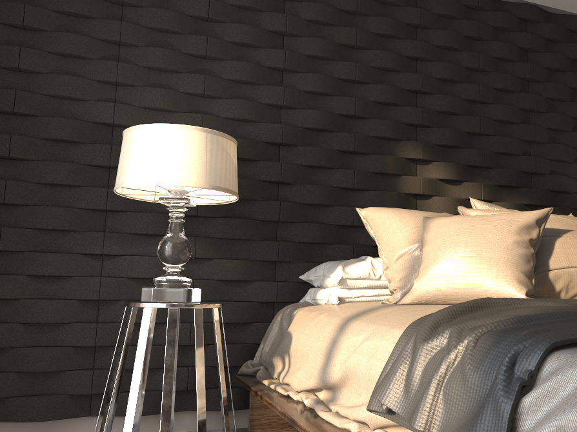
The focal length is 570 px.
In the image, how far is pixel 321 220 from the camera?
2.94m

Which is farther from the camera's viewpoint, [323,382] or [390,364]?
[323,382]

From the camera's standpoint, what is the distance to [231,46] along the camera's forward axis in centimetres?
290

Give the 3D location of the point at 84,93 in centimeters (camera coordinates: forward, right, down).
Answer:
(266, -92, -56)

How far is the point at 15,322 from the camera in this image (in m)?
2.50

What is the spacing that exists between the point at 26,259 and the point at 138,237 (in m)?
0.46

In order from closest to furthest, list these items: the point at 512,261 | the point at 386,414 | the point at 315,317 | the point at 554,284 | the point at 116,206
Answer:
the point at 386,414, the point at 512,261, the point at 554,284, the point at 315,317, the point at 116,206

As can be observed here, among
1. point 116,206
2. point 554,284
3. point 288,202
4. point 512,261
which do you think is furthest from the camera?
point 288,202

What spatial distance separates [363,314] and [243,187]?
1.06 metres

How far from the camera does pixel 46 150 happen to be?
2612 millimetres

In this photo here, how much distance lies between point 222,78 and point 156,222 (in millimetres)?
793

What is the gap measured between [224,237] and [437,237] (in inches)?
42.6

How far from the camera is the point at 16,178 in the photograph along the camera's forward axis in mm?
2576

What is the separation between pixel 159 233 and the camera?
105 inches

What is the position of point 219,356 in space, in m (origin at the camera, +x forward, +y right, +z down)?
(2.10, -0.25, 0.51)

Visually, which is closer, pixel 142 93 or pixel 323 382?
pixel 323 382

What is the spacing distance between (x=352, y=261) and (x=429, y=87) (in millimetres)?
1250

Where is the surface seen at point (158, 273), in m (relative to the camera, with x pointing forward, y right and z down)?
(2.66, -0.59, 0.26)

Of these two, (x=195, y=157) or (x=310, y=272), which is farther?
(x=310, y=272)

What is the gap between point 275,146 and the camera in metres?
2.92

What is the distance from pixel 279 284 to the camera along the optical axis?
9.20ft

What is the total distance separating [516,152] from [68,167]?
2.44 metres

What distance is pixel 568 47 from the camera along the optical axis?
3.53 metres
